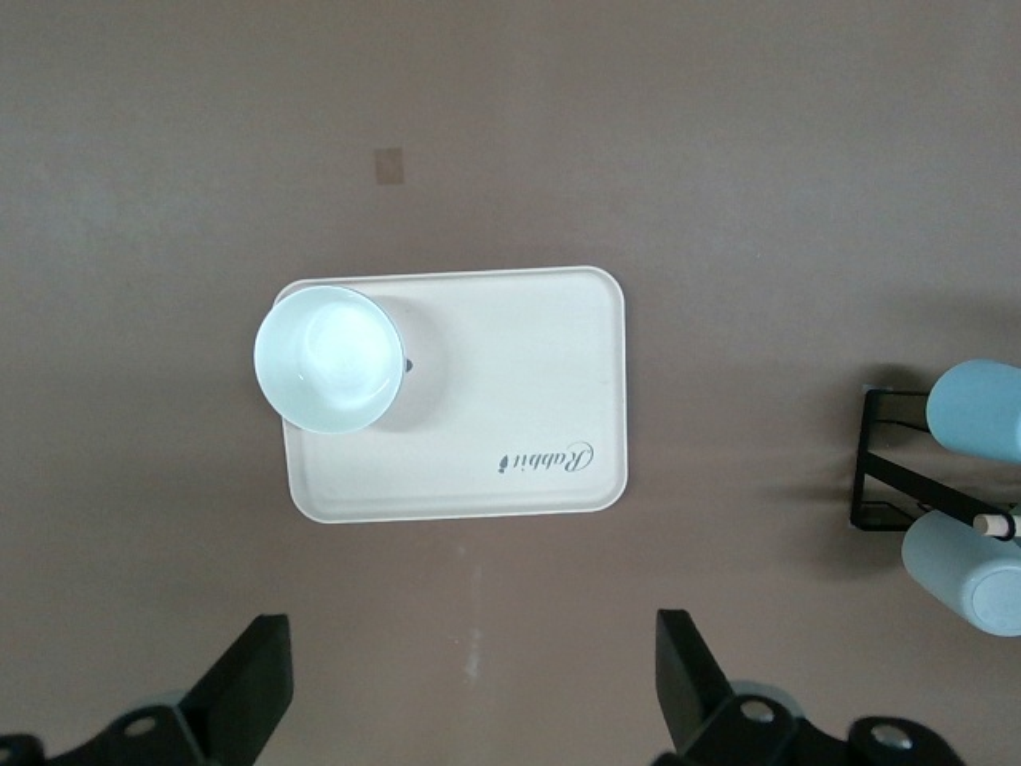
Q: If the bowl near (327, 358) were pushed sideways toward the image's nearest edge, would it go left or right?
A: left
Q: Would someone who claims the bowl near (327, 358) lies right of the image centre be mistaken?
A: yes
